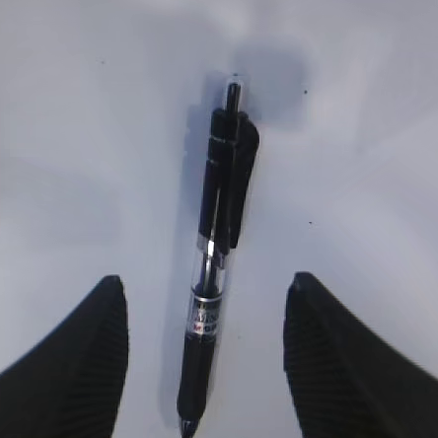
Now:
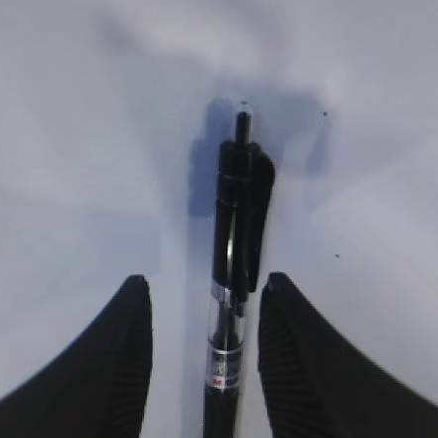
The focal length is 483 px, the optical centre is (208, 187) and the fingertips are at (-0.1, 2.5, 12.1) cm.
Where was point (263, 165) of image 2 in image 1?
[250, 132]
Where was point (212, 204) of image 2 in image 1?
[202, 164]
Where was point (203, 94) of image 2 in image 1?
[201, 61]
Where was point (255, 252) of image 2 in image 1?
[237, 211]
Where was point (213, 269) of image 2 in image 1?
[200, 223]
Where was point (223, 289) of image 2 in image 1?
[207, 242]
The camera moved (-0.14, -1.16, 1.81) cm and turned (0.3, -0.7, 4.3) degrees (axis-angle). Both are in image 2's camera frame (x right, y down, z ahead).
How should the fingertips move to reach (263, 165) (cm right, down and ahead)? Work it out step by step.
In image 1: (250, 132)
Lens distortion: small
Without the rotation = (250, 132) rotated by (-0.3, 0.7, -4.3) degrees = (252, 131)
Parallax in y = 131 - 165 = -34 px
Pixels from centre = 131 - 187 = -56 px
Depth = (focal length * move down - pixels from centre * move ahead) / parallax = (483 * (-1.16) - (-56) * 1.81) / (-34) = (-560.28 - (-101.36)) / (-34) = -458.92 / (-34) = 13.5 cm
Right of the camera = (x - centre x) * depth / focal length = (263 - 208) * 13.5 / 483 = 1.5 cm
Down from the camera = (y - centre y) * depth / focal length = (165 - 187) * 13.5 / 483 = -0.6 cm
From the fingertips = (right, down, depth) - fingertips = (1.5, -0.6, 13.5) - (-0.1, 2.5, 12.1) = (1.6, -3.1, 1.4) cm
If I closed now, would that point be between the fingertips? no
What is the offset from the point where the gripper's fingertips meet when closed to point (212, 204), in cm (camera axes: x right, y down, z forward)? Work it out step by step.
In image 1: (202, 164)
Lens distortion: small
Without the rotation = (202, 164) rotated by (-0.3, 0.7, -4.3) degrees = (206, 167)
Parallax in y = 167 - 204 = -37 px
Pixels from centre = 167 - 187 = -20 px
Depth = (focal length * move down - pixels from centre * move ahead) / parallax = (483 * (-1.16) - (-20) * 1.81) / (-37) = (-560.28 - (-36.2)) / (-37) = -524.08 / (-37) = 14.2 cm
Right of the camera = (x - centre x) * depth / focal length = (212 - 208) * 14.2 / 483 = 0.1 cm
Down from the camera = (y - centre y) * depth / focal length = (204 - 187) * 14.2 / 483 = 0.5 cm
From the fingertips = (right, down, depth) - fingertips = (0.1, 0.5, 14.2) - (-0.1, 2.5, 12.1) = (0.2, -2.0, 2.1) cm
If I closed now, would that point be between the fingertips? no
